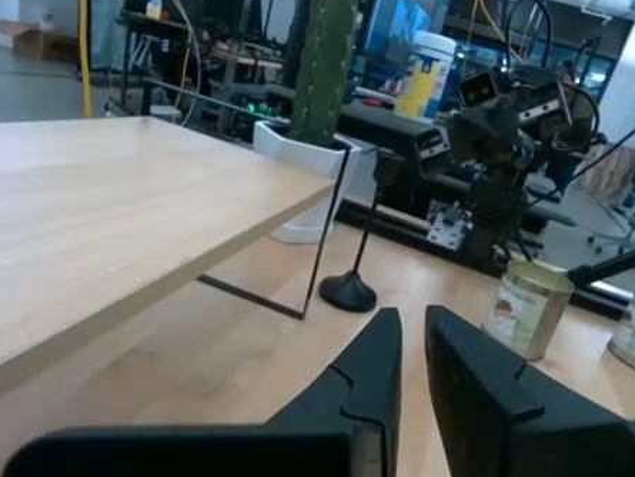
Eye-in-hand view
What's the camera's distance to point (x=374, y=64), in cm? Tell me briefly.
From where the picture was taken, point (x=374, y=64) is about 116.6 cm away.

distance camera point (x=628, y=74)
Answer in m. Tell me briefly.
Point (x=628, y=74) is at a depth of 4.290 m.

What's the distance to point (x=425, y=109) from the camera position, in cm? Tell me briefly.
The distance between the lens and point (x=425, y=109) is 120.5 cm.

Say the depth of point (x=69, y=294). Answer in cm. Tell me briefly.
Point (x=69, y=294) has a depth from the camera of 17.0 cm.

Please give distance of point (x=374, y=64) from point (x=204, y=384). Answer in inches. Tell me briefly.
Point (x=374, y=64) and point (x=204, y=384) are 39.7 in apart.

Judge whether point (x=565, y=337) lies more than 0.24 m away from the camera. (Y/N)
Y

